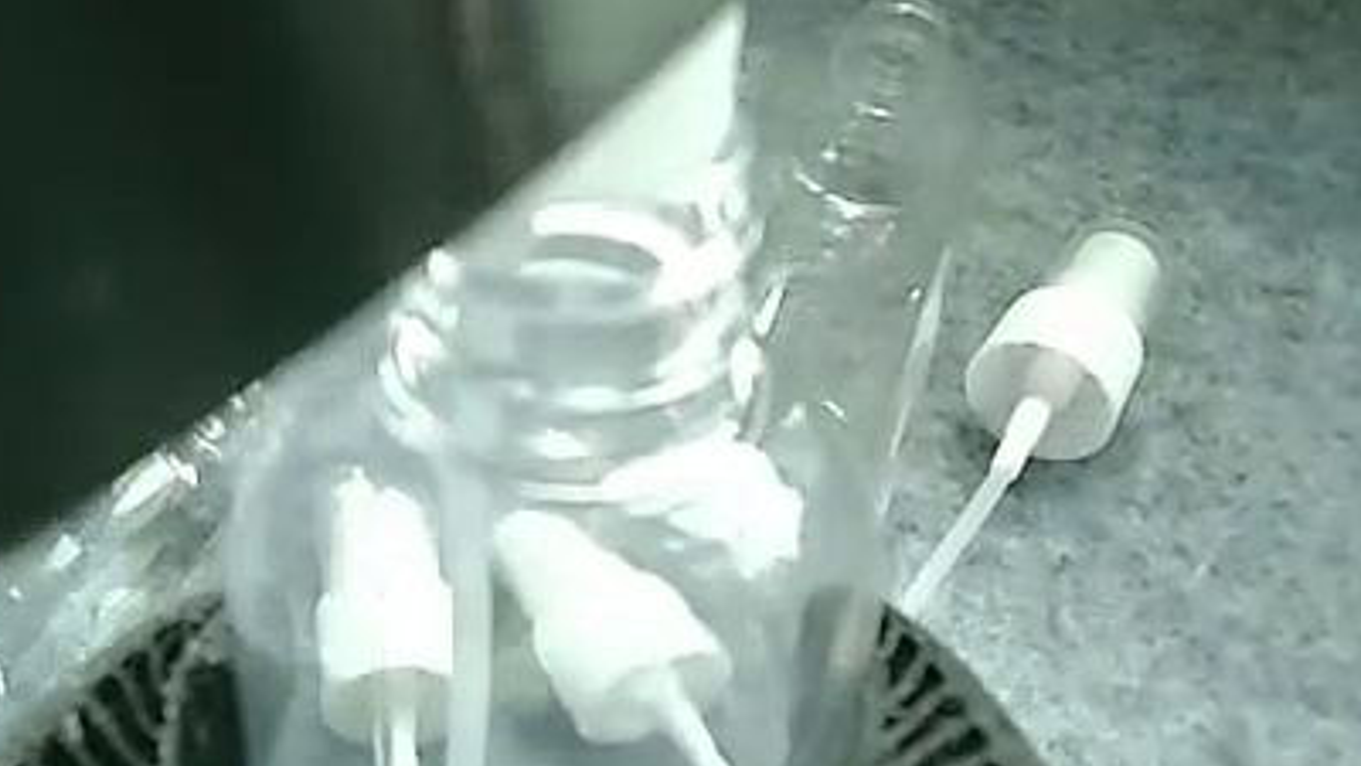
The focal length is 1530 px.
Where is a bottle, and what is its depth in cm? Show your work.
Location: (865, 151)
Edge pixels: (767, 251), (947, 251)
Apparent size = 947 - 767 = 180 px
True size ~ 3.2 cm
Distance from the camera = focal length * true size / apparent size = 1530 * 3.2 / 180 = 27.2 cm
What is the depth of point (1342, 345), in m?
0.263
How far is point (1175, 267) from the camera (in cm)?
27.3
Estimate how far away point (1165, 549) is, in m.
0.233
